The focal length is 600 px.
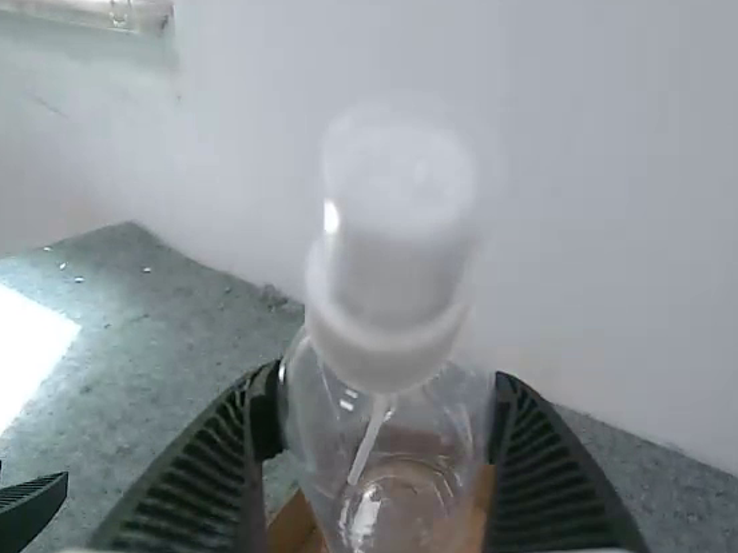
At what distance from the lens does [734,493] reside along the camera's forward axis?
0.490 metres

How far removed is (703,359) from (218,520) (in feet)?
1.676

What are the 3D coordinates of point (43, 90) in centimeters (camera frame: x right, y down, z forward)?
(-43.5, -25.0, 83.1)

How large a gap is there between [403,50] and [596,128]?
0.185 metres

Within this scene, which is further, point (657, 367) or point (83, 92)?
point (83, 92)

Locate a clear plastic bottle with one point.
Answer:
[384,476]

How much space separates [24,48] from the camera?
816 mm

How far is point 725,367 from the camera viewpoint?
490mm

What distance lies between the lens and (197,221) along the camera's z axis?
772 millimetres

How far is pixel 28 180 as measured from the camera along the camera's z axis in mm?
938

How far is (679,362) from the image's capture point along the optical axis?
19.99 inches

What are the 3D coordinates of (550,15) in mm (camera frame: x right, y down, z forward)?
(139, -200, 452)

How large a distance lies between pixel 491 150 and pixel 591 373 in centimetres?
22.7

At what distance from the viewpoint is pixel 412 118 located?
1.811ft

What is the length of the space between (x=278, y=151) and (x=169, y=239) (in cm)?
24.7

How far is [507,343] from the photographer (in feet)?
1.935

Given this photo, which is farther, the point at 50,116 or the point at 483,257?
the point at 50,116

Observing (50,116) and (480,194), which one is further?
(50,116)
